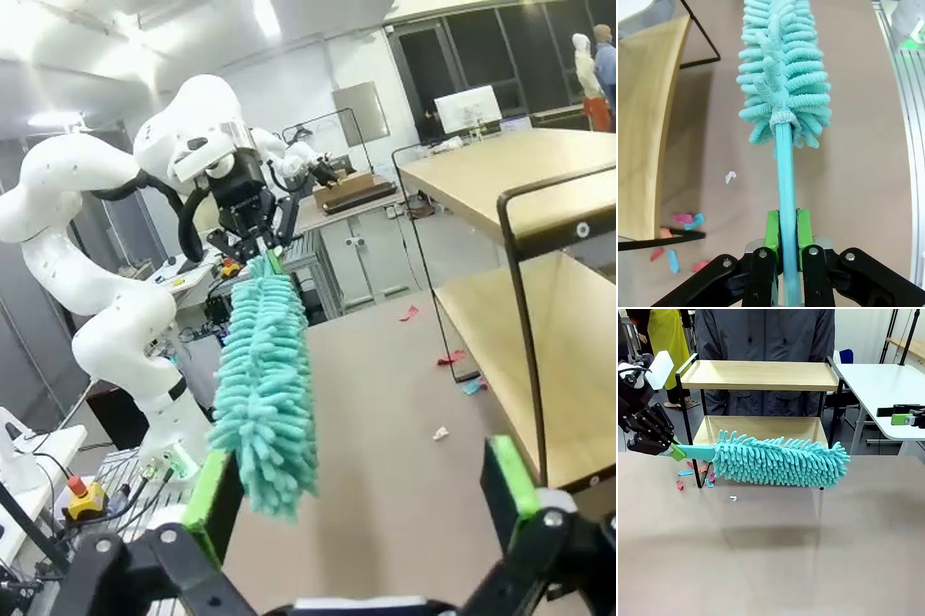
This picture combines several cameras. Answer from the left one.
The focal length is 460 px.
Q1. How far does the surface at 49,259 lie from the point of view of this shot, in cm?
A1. Depth: 82.6cm.

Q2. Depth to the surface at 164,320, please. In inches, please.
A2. Looks like 36.6in.

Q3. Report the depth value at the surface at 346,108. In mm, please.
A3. It's 5609mm away.

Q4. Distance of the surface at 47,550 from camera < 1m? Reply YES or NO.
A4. YES

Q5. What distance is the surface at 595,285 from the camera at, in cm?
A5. The depth is 47.7cm.

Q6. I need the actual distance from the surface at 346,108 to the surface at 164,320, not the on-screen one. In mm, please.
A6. Just about 5418mm.

